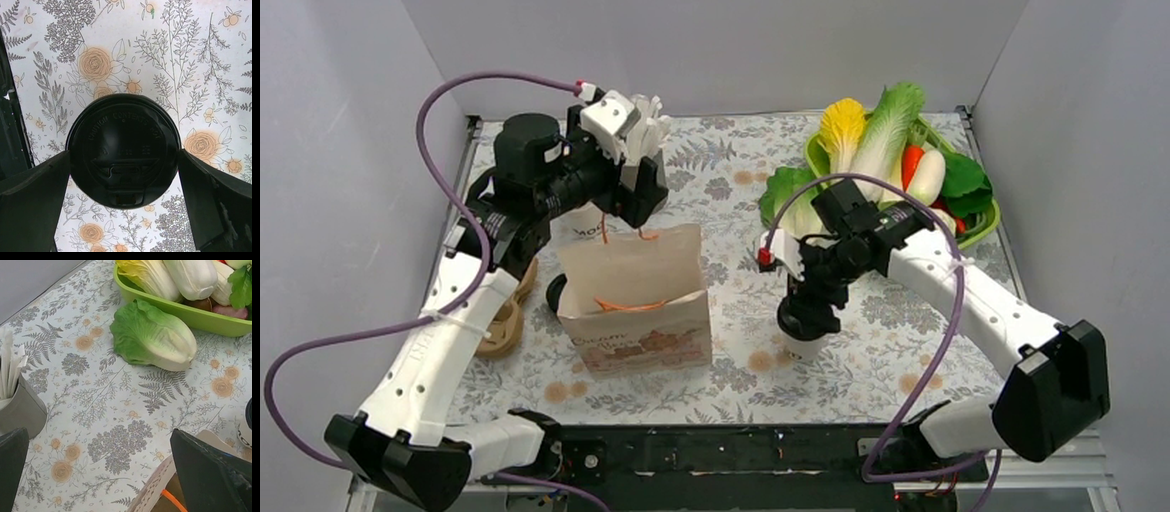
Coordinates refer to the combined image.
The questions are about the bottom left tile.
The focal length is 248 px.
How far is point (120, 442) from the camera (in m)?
0.48
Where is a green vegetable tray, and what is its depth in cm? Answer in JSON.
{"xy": [188, 314], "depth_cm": 50.2}
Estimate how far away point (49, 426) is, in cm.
50.1
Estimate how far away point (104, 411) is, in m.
0.51
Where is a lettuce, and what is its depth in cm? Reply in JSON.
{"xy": [157, 333], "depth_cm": 46.4}
